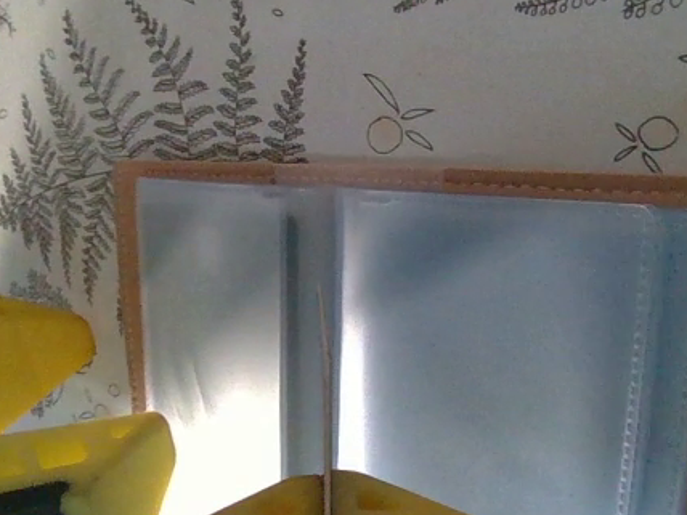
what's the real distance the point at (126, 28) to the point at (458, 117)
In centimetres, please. 10.7 centimetres
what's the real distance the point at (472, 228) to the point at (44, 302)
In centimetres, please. 16.9 centimetres
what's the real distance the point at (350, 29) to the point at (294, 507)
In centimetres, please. 9.9 centimetres
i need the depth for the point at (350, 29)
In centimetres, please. Approximately 13.5 centimetres.
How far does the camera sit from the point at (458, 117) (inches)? The camera is 4.9 inches from the point at (458, 117).
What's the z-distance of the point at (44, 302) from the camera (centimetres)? Depth: 22.3 centimetres.
